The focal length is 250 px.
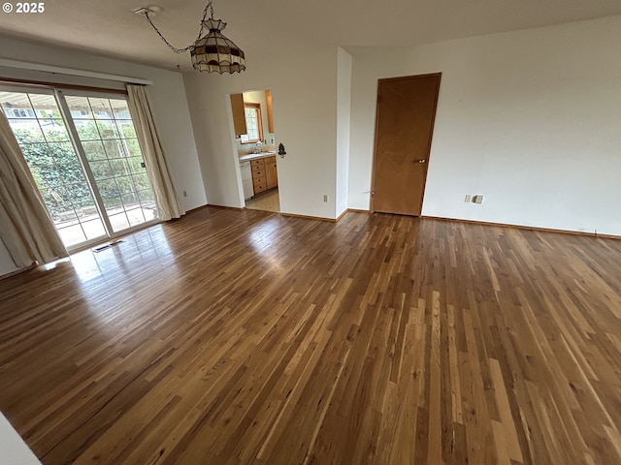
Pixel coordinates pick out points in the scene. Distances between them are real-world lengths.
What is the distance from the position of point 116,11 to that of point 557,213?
536cm

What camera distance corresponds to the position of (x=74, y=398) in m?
1.44

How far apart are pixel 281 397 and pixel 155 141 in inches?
162

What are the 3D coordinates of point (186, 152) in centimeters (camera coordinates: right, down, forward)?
(-228, -148, 461)

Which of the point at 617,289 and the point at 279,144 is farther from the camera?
the point at 279,144

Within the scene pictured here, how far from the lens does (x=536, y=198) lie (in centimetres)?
338

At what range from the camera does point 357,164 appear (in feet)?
13.8

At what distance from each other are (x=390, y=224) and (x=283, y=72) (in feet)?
8.93

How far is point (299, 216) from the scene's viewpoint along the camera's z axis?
4.32 metres

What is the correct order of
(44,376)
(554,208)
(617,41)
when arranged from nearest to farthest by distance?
(44,376), (617,41), (554,208)

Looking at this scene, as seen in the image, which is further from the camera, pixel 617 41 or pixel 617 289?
pixel 617 41

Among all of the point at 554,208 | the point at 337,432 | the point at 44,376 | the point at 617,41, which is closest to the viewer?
the point at 337,432

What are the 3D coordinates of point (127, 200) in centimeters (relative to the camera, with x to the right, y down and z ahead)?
(-284, -51, 388)

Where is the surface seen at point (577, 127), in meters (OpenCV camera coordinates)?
(3.21, -1.26, 2.99)

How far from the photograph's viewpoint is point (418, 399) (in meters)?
1.36

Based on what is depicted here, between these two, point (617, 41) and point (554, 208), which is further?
point (554, 208)

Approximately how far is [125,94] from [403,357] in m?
4.74

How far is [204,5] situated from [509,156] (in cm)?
388

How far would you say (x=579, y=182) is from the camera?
10.3 feet

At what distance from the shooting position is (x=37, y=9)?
6.59 ft

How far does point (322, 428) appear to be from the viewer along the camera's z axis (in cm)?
125

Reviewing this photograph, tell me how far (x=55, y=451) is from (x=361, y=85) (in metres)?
4.60

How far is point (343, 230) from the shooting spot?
12.1 feet
